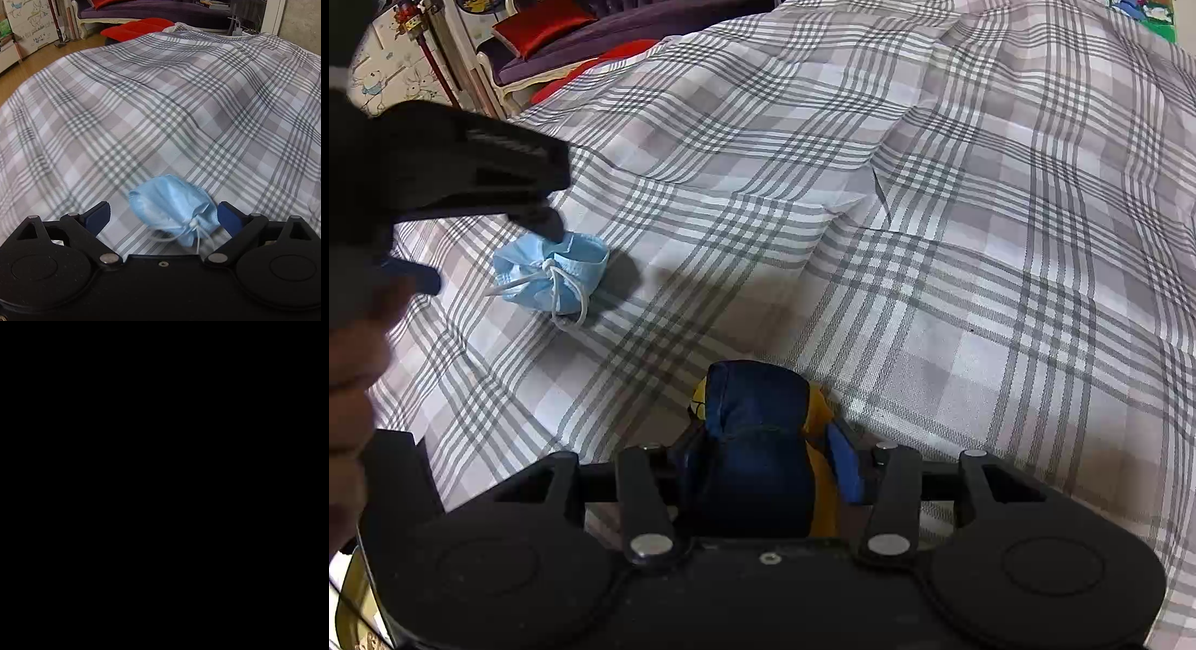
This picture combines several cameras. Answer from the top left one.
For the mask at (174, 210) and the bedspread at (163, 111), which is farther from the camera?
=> the bedspread
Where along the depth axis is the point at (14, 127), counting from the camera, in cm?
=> 28.4 centimetres.
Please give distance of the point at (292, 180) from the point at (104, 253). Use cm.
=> Estimated: 24.5 centimetres.
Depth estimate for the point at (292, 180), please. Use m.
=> Estimated at 0.203 metres.
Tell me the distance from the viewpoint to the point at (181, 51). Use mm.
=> I'd estimate 344 millimetres.
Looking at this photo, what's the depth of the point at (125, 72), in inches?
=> I'd say 12.3 inches.
